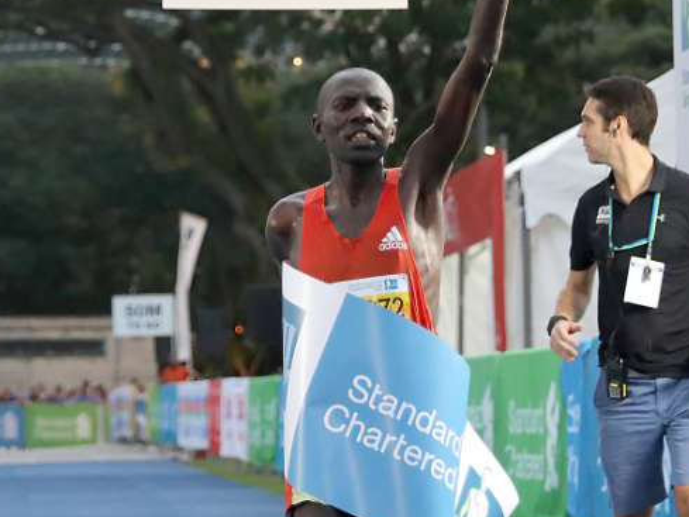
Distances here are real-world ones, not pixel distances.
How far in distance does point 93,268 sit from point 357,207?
67.9m

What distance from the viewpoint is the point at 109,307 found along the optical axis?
235 feet

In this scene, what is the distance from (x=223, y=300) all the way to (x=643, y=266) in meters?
52.4

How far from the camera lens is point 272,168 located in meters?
30.1

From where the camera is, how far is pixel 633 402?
653 cm

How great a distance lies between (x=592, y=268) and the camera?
22.3ft

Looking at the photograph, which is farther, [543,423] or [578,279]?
[543,423]

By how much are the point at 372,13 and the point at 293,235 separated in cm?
2152

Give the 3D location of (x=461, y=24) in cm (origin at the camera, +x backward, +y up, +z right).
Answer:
(-2579, 314, 157)

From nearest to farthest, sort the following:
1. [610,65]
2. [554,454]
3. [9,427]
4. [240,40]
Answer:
[554,454] → [240,40] → [610,65] → [9,427]

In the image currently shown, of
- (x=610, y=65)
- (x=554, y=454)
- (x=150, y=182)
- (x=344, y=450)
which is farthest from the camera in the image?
(x=150, y=182)

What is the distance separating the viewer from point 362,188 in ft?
15.3

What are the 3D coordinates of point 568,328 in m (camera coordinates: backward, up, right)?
(-6.35, -0.23, 0.74)

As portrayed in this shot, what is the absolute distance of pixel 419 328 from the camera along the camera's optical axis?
442cm

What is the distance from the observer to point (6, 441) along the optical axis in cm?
4888

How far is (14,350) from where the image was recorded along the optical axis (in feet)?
213

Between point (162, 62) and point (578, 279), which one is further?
point (162, 62)

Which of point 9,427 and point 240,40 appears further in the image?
point 9,427

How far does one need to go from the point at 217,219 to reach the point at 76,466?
95.7 ft

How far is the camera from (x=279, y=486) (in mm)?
23053

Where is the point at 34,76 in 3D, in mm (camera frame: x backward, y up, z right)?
(-74392, 7045, -12015)

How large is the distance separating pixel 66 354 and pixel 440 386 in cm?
6266

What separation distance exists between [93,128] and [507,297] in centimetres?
5633
